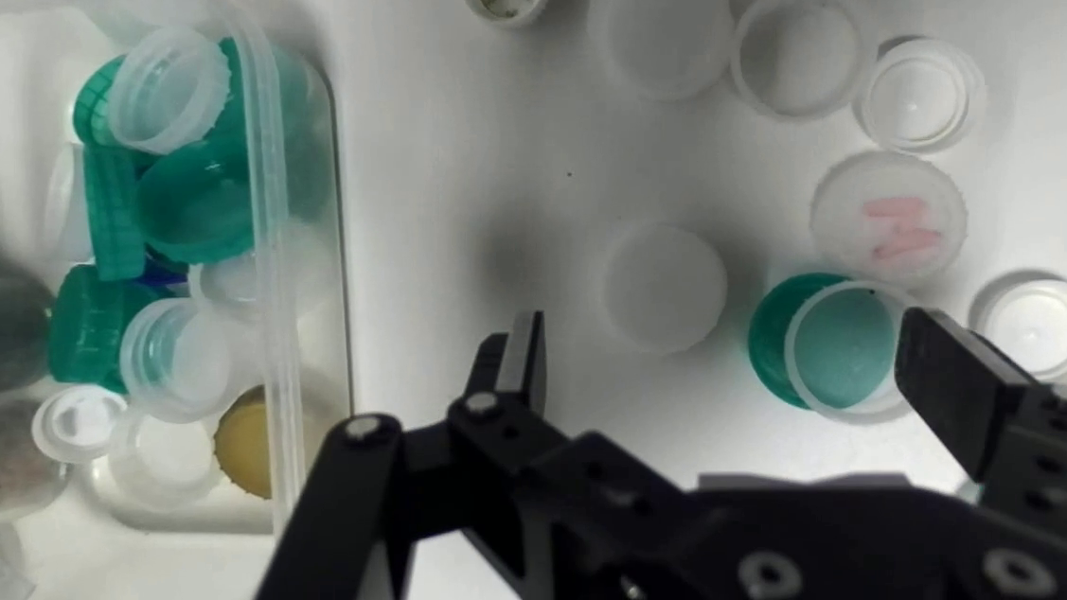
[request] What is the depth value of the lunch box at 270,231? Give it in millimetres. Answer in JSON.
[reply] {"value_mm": 176}
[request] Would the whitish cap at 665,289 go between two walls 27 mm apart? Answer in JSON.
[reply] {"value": false}
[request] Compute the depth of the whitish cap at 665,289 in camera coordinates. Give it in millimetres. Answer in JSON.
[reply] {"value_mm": 196}
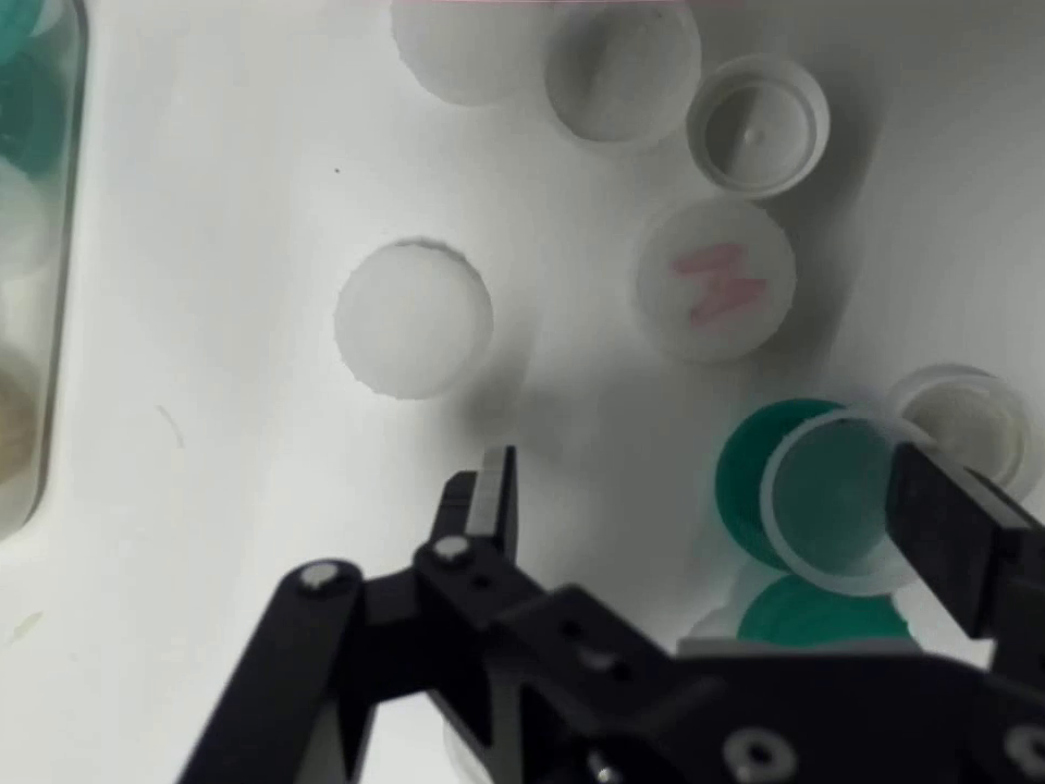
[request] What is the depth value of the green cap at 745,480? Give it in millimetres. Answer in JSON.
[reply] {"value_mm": 178}
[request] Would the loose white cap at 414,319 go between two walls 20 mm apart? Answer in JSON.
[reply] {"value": false}
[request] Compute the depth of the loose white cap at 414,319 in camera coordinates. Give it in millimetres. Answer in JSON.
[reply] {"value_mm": 188}
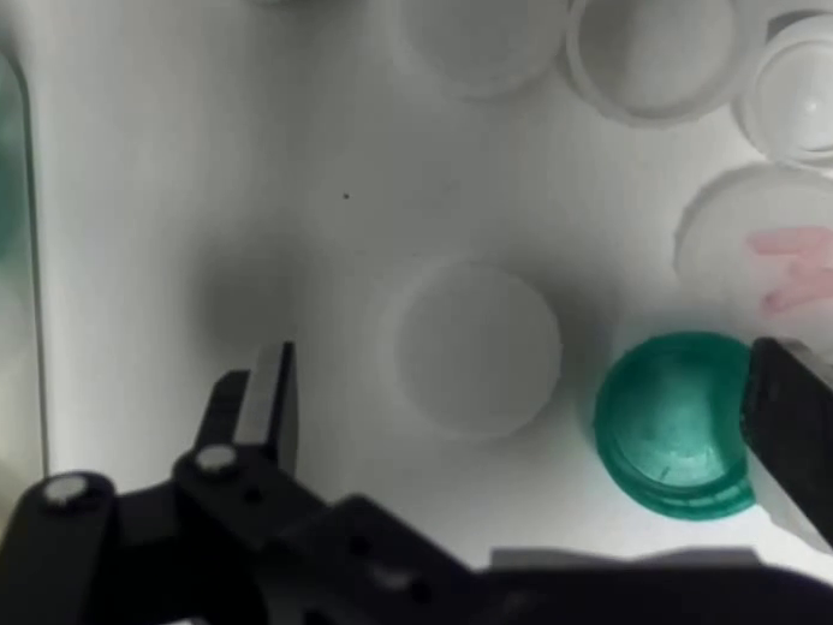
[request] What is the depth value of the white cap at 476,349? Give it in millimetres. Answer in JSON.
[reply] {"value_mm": 185}
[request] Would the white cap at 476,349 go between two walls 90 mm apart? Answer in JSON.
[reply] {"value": true}
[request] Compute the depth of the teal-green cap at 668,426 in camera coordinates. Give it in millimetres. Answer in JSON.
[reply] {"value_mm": 178}
